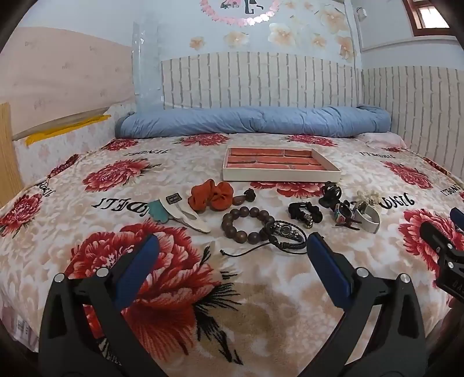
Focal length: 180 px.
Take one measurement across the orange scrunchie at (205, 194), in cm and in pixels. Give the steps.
True size ~ 8.5 cm
Opposite edges: (191, 195), (233, 194)
Size in the image = sqrt((233 - 191)**2 + (195 - 194)**2) = 42 px
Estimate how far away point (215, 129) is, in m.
1.03
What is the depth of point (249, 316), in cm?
14.9
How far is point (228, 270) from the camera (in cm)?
21.3
